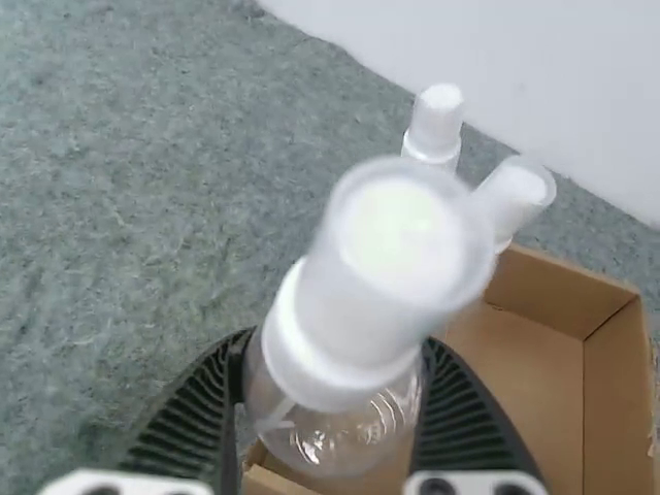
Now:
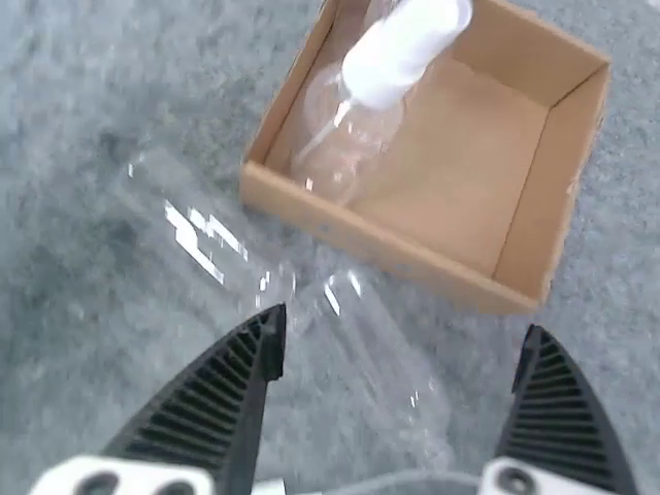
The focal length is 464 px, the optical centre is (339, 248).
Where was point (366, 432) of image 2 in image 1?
out of view
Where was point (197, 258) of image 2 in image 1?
out of view
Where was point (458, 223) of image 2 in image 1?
hidden
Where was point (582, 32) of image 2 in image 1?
[589, 257]
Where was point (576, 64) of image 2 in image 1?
[602, 299]
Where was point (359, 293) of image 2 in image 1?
out of view
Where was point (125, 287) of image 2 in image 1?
out of view
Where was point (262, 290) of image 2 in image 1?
out of view
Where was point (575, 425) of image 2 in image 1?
on the gripper
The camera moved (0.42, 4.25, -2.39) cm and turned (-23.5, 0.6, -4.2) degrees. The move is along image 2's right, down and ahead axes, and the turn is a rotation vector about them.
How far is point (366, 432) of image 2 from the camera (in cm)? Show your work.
Same point in image 1: out of view, so can't triangulate
Estimated depth ≈ 24.4 cm
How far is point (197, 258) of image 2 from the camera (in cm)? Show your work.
Same point in image 1: out of view, so can't triangulate
Estimated depth ≈ 24.6 cm
